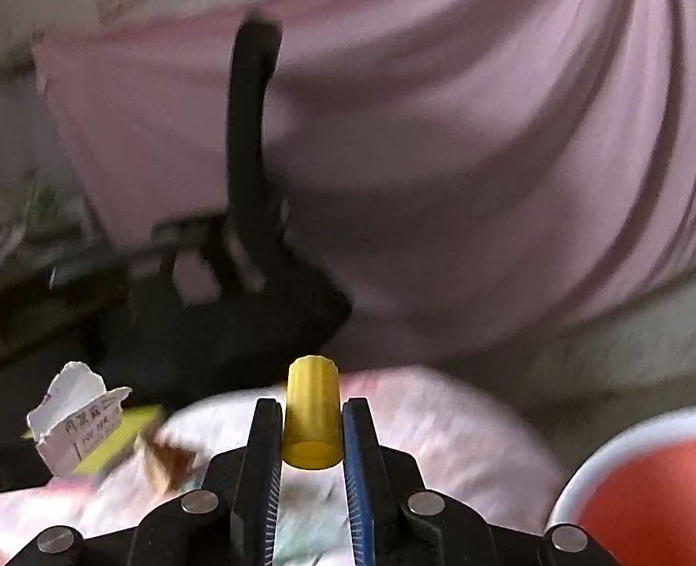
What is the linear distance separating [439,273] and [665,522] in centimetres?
84.4

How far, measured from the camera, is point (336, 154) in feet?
3.46

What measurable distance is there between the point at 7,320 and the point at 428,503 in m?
1.06

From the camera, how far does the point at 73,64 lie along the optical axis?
1.07 meters

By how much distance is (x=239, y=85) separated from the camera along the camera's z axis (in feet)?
2.04

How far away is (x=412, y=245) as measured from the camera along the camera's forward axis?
1082mm

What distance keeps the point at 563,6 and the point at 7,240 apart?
1479 mm

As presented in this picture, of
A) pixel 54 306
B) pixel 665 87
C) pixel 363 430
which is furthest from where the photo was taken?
pixel 54 306

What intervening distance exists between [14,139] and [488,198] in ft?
4.70

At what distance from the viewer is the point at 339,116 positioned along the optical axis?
3.434 feet

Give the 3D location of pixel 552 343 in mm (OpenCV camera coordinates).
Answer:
(535, 155, 1144)

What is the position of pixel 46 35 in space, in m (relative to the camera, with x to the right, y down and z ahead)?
(-0.910, -0.778, 1.090)

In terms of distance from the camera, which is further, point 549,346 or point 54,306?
point 549,346

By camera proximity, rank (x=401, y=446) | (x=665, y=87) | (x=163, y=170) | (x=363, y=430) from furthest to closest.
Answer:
(x=163, y=170), (x=665, y=87), (x=401, y=446), (x=363, y=430)

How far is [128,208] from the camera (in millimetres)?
1143

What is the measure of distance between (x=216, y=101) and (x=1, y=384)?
0.84 m

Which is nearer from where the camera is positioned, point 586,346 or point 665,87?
point 665,87

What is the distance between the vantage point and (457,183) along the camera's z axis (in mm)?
1019

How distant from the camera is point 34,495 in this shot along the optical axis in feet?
1.16

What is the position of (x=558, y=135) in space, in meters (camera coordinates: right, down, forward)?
(0.483, -0.333, 0.962)

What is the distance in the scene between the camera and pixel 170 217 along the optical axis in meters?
1.14

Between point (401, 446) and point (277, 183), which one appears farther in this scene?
point (277, 183)

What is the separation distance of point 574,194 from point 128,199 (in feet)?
3.66
